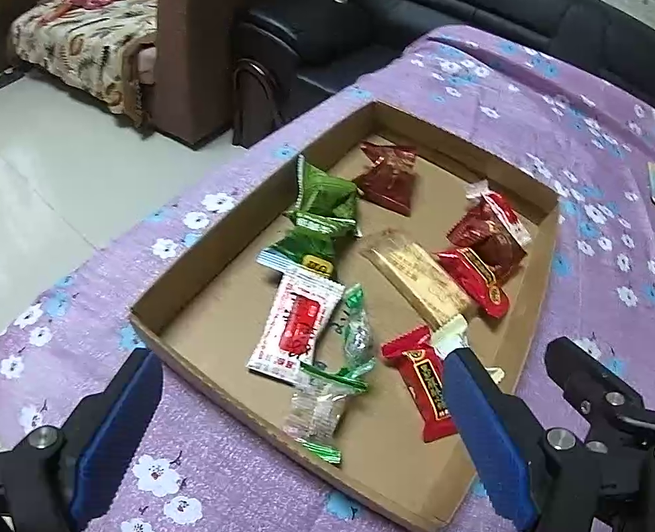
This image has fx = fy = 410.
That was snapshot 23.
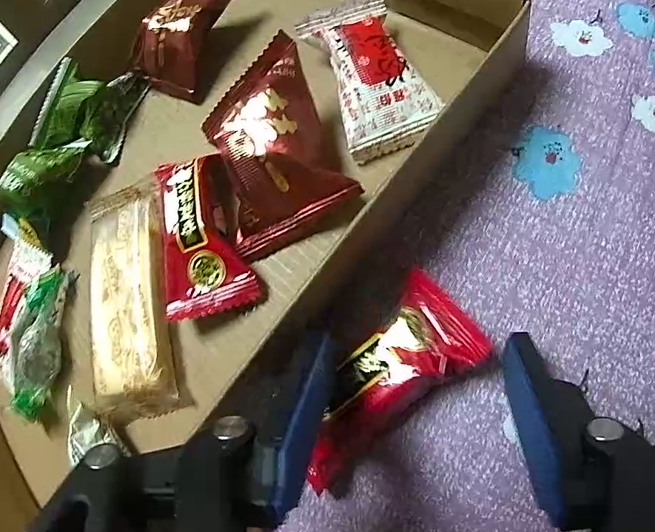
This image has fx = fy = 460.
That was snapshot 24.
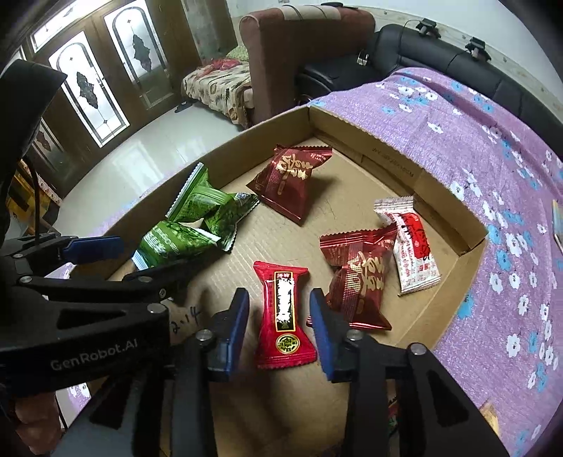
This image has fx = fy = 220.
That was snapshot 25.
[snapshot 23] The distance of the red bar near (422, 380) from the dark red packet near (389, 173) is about 166 mm.
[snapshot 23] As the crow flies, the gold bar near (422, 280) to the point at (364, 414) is 102 mm.
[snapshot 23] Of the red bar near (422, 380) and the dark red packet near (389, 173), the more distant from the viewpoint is the dark red packet.
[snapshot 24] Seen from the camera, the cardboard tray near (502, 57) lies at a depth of 128 mm.
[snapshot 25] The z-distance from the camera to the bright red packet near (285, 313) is 117 mm.
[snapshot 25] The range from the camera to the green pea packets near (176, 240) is 132 mm.
